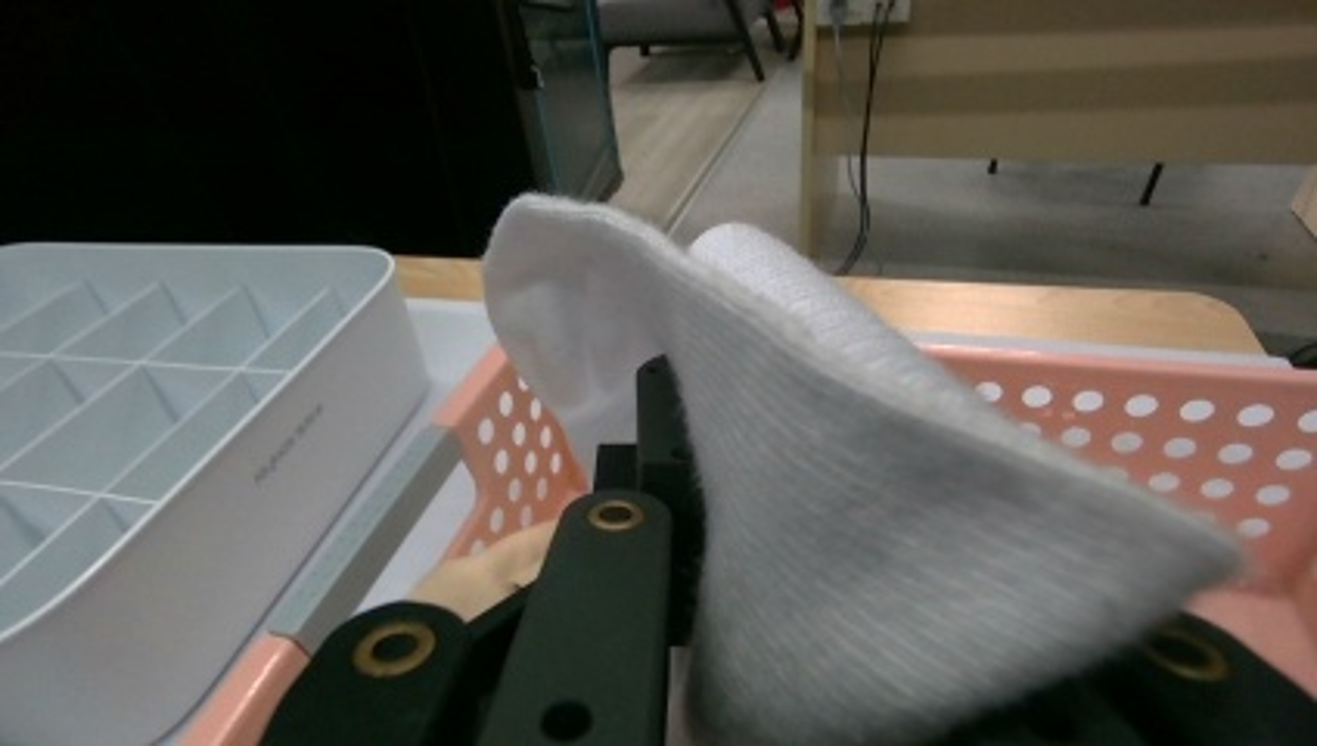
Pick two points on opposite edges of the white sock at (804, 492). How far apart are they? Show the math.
True span ≈ 5.0 cm
Endpoints: (689, 670), (904, 339)
Apparent span = √((904 - 689)² + (670 - 339)²) = 395 px
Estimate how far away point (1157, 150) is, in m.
1.227
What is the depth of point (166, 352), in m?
0.347
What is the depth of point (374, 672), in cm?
5.7
